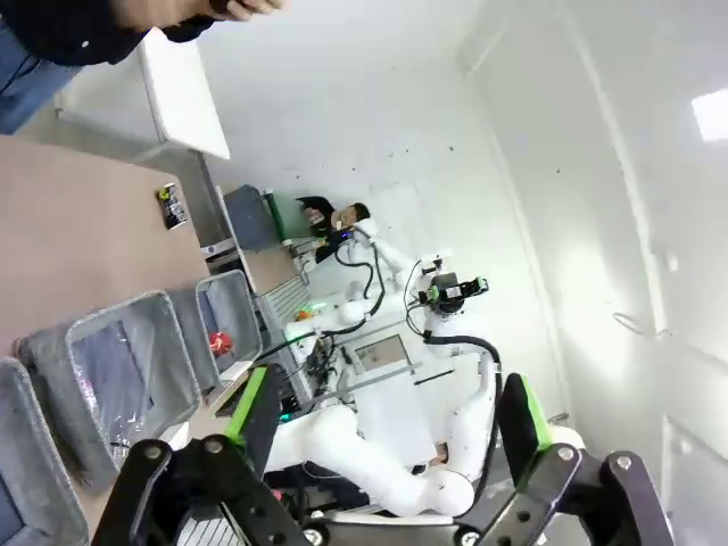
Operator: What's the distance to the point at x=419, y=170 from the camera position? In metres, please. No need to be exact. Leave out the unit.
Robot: 3.3
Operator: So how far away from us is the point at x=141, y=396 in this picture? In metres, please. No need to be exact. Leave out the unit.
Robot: 0.6
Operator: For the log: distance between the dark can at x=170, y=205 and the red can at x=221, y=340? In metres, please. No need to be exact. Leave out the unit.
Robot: 0.3
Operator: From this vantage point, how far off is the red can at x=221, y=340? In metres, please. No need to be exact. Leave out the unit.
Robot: 0.9
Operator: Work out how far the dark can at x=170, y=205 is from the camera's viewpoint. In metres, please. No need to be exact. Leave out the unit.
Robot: 0.9
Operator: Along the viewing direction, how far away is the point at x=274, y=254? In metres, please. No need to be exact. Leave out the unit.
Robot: 2.5
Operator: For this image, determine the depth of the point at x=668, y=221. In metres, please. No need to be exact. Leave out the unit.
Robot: 1.6
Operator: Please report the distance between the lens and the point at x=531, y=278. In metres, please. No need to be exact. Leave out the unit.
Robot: 3.4
